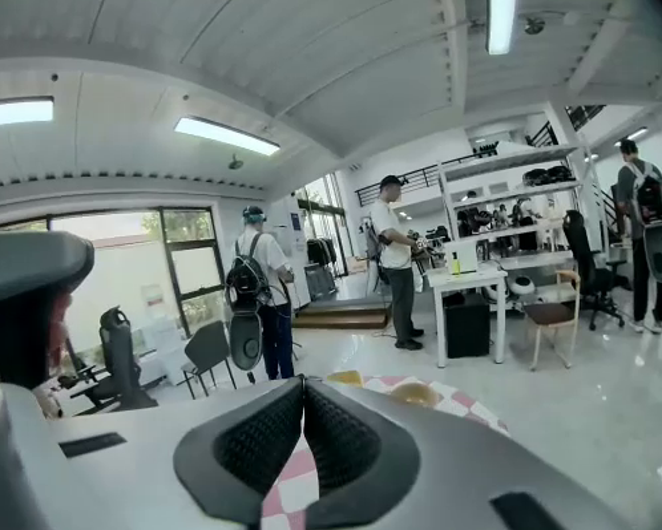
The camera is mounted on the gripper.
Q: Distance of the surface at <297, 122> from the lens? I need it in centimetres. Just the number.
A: 217.4
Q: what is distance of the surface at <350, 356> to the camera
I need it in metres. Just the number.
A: 2.229
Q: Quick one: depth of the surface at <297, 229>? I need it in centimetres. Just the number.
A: 480.8
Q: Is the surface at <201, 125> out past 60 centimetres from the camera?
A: Yes.
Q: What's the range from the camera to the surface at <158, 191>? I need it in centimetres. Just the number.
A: 225.0
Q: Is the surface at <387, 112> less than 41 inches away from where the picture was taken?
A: No.
